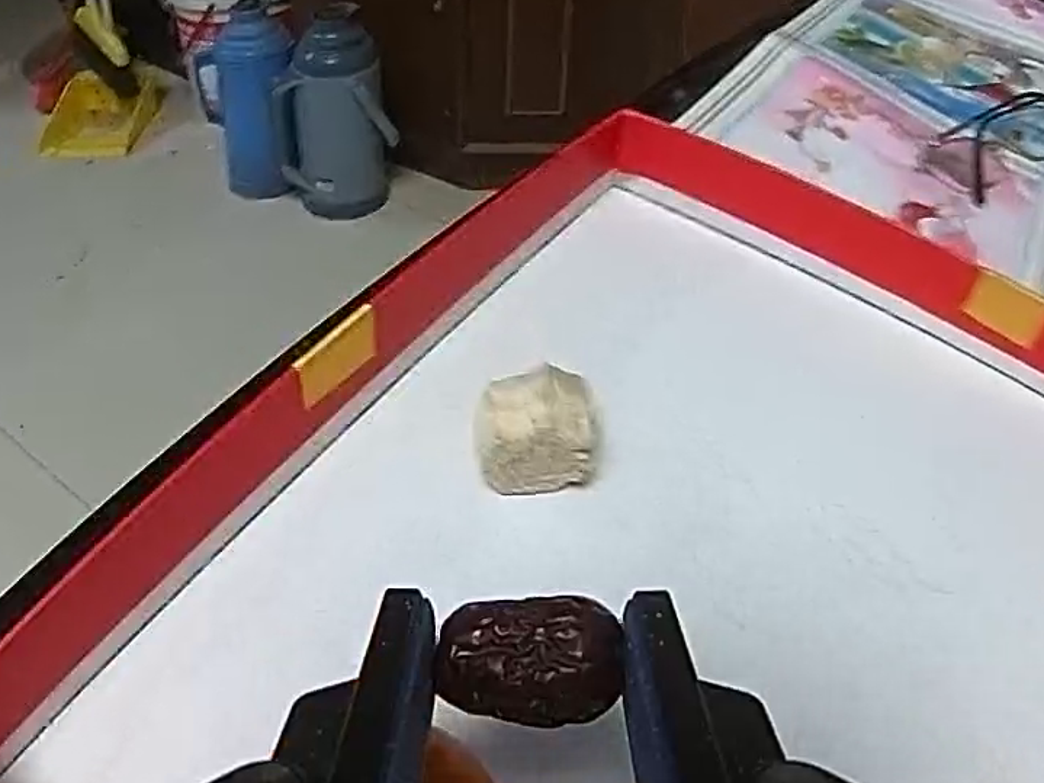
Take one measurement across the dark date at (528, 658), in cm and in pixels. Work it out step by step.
Actual span ~ 1.7 cm
Opposite edges: (528, 599), (528, 725)
Span in the image = 725 - 599 = 126 px
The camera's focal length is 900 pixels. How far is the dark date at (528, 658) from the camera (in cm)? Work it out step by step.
Depth = focal length * actual span / span in the image = 900 * 1.7 / 126 = 12.1 cm
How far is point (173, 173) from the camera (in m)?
1.639
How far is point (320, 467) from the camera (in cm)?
20.1
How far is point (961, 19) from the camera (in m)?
0.446
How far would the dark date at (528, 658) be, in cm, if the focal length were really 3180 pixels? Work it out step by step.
Depth = focal length * actual span / span in the image = 3180 * 1.7 / 126 = 42.9 cm
